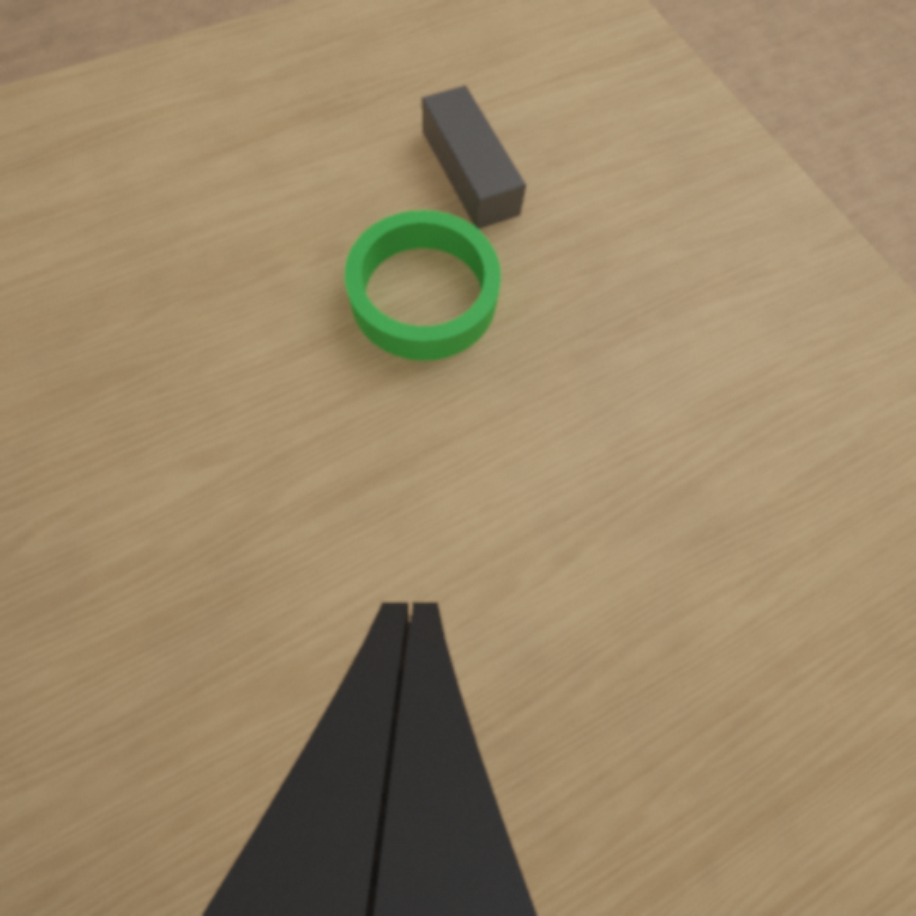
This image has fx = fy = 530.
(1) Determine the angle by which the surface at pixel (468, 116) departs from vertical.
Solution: 90 deg
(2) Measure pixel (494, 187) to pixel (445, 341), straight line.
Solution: 11.5 cm
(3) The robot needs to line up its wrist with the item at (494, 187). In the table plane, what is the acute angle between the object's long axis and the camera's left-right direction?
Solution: 66 deg
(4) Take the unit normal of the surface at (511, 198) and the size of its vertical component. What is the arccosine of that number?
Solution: 89 deg
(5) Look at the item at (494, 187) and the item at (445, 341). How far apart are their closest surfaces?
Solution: 1.6 cm
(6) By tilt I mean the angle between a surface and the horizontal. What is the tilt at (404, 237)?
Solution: 90 deg
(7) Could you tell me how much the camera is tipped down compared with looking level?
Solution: 71 deg
